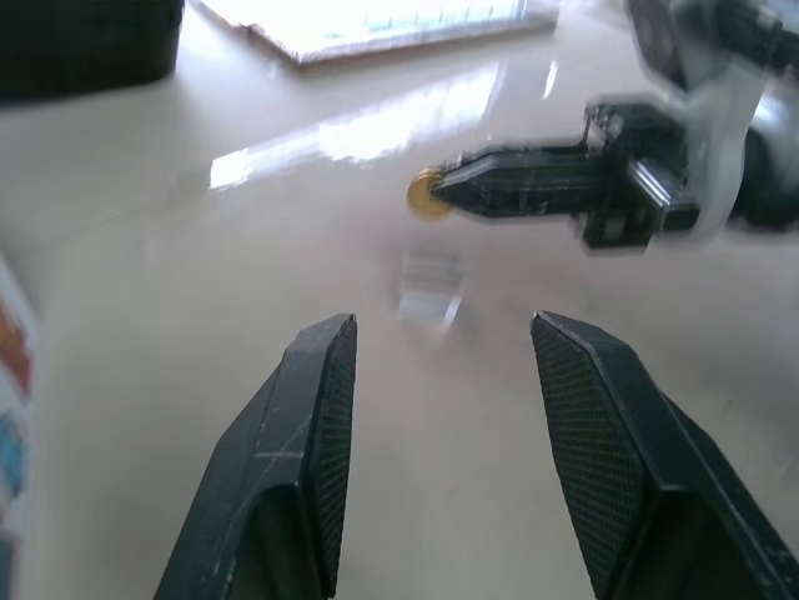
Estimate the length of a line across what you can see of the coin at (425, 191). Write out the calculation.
True span ≈ 2.2 cm
Opposite edges: (420, 171), (433, 219)
Span in the image = √((433 − 420)² + (219 − 171)²) = 50 px
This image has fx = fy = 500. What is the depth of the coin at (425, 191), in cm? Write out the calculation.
Depth = focal length × true span / span in the image = 500 × 2.2 / 50 = 22.0 cm
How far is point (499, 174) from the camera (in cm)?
19.4
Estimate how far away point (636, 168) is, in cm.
19.0
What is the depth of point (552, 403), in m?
0.09
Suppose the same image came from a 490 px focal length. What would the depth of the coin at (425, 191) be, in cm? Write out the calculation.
Depth = focal length × true span / span in the image = 490 × 2.2 / 50 = 21.6 cm
